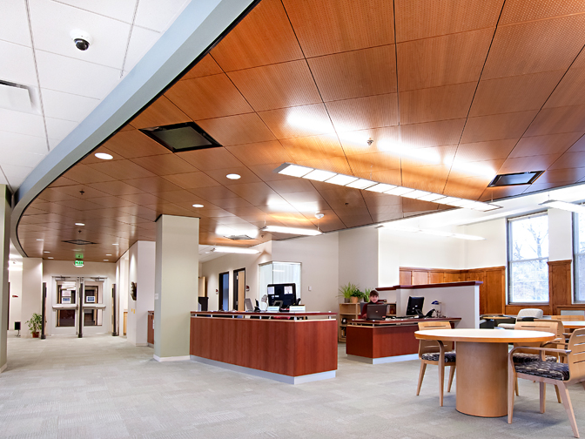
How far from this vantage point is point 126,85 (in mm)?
4296

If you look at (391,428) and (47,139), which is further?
(47,139)

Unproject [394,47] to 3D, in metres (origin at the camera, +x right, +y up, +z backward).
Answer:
(0.78, 1.31, -3.35)

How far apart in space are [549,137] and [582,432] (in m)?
3.18

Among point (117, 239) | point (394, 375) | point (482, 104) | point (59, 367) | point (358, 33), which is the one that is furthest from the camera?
point (117, 239)

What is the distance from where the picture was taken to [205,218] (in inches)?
396

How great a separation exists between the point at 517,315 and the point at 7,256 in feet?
43.8

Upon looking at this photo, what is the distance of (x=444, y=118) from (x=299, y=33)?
2.13 metres

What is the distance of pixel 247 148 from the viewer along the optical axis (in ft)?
18.2

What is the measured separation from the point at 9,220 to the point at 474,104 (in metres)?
8.54

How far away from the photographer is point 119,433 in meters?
4.32

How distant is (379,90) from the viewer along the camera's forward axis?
4.03 metres

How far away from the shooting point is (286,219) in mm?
10181

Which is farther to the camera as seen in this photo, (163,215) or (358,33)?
(163,215)

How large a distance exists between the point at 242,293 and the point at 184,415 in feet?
38.0

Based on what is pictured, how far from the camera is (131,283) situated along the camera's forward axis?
14078mm

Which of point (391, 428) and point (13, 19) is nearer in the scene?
point (13, 19)

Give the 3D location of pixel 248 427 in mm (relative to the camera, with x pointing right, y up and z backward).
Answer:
(-444, -2102, -4473)

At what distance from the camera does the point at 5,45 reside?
372 centimetres

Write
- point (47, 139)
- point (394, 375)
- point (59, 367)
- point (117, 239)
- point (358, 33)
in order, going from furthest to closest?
point (117, 239) → point (59, 367) → point (394, 375) → point (47, 139) → point (358, 33)

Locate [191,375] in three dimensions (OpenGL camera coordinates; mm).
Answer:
(-1746, -2691, -7618)

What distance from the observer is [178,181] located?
703 cm

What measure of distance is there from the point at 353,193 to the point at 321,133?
2.66 meters
